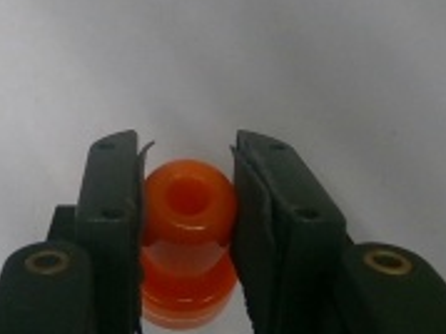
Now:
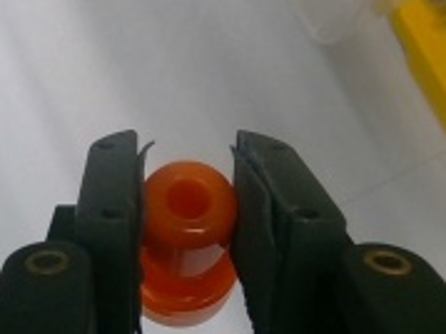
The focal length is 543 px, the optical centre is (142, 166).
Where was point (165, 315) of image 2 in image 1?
on the gripper
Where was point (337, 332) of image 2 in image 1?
on the gripper
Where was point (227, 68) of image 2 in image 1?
out of view
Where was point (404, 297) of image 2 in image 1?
on the gripper
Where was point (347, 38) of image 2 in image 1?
out of view
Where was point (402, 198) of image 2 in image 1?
out of view
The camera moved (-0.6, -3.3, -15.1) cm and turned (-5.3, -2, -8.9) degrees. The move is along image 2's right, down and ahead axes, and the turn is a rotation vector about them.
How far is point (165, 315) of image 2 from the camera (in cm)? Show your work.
Match in image 1: it moves with the camera, so can't triangulate
Depth by eye: about 10.3 cm
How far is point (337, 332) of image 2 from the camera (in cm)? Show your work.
Match in image 1: it moves with the camera, so can't triangulate
Depth by eye: about 7.3 cm
